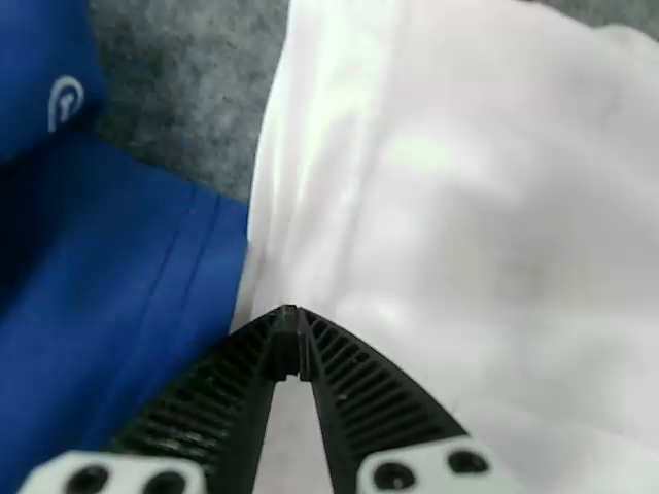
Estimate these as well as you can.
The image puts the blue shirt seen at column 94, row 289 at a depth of nine centimetres.
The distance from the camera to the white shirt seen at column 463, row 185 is thirteen centimetres.
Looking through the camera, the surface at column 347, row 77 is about twelve centimetres away.
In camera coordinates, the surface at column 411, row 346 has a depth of thirteen centimetres.
